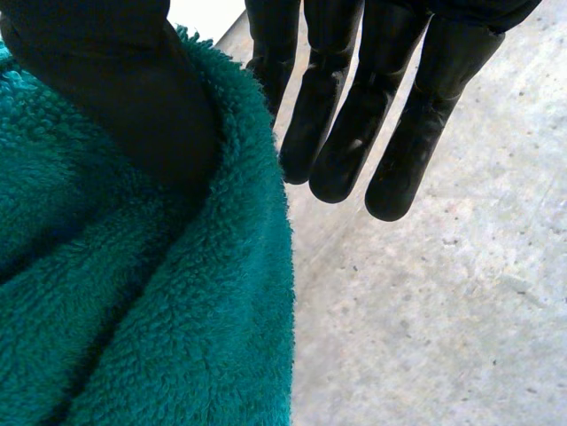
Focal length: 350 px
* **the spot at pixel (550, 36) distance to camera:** 65.5 centimeters
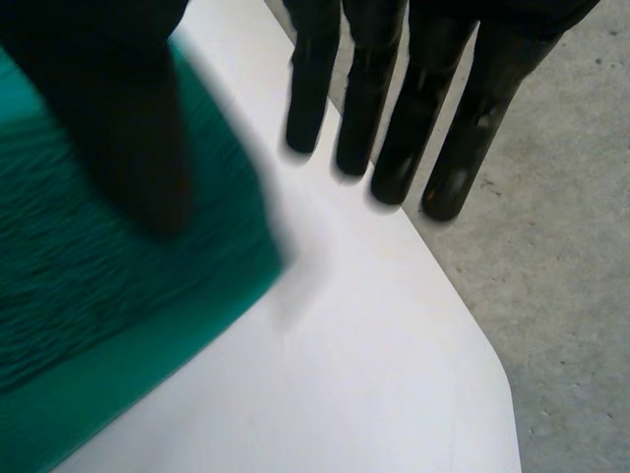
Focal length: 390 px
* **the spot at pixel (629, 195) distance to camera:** 45.6 centimeters
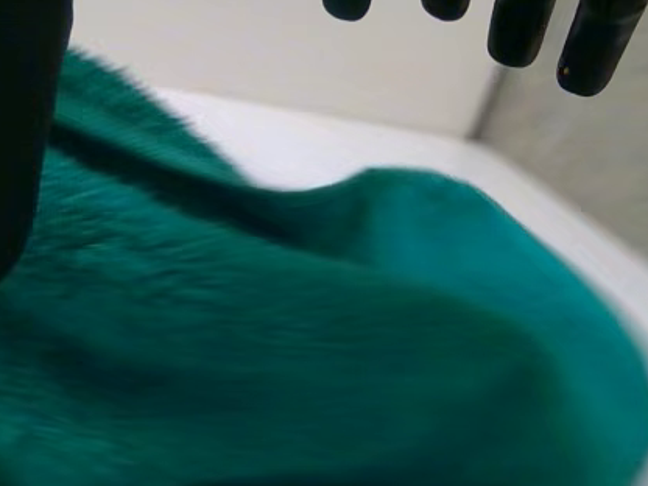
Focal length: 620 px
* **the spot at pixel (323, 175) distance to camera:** 62.0 centimeters
